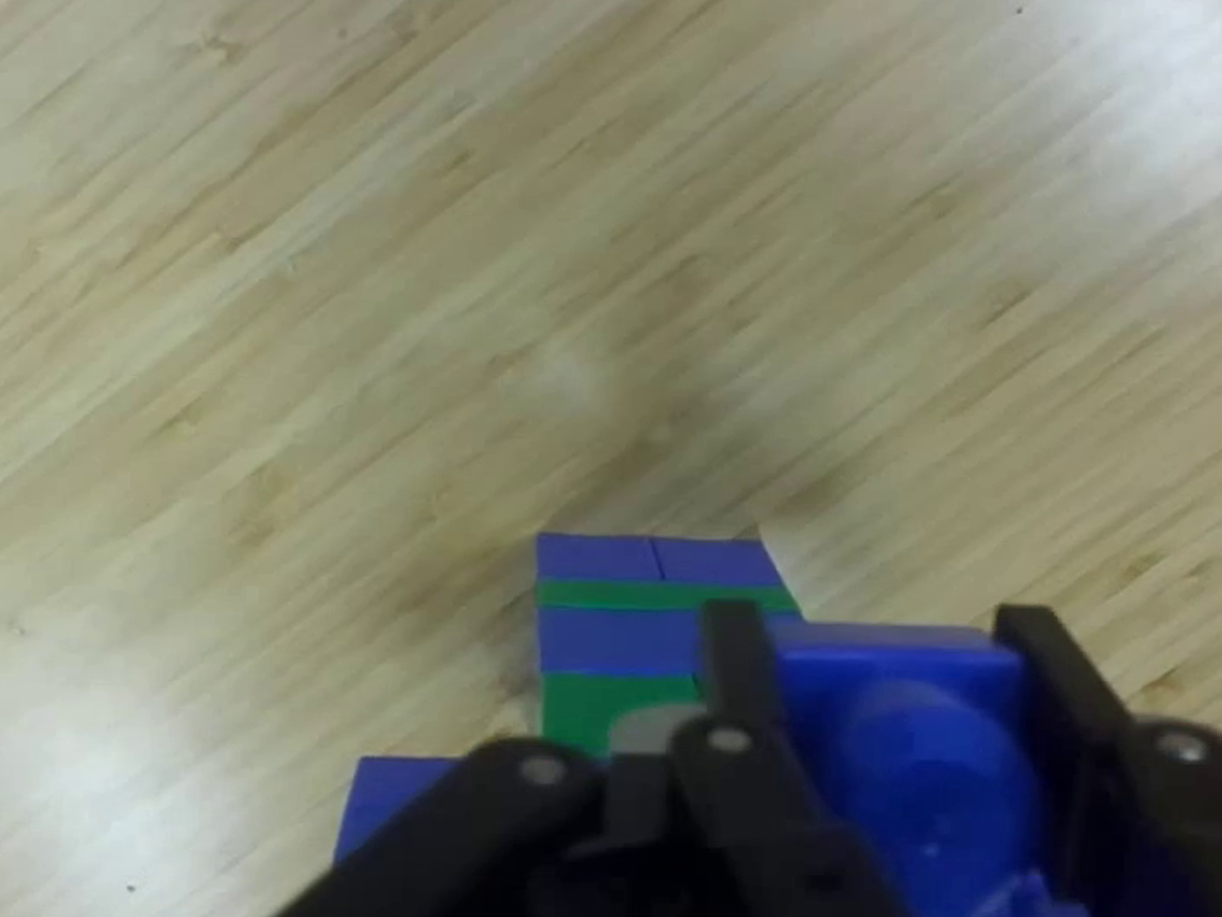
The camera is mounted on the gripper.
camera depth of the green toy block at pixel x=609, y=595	0.304m.
